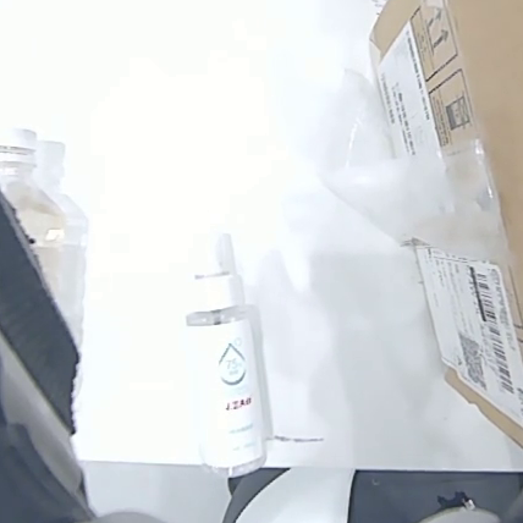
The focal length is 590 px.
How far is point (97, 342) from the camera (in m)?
0.370
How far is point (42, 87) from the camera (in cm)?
37.7
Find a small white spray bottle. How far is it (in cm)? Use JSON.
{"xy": [224, 361], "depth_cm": 33.6}
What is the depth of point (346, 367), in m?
0.380
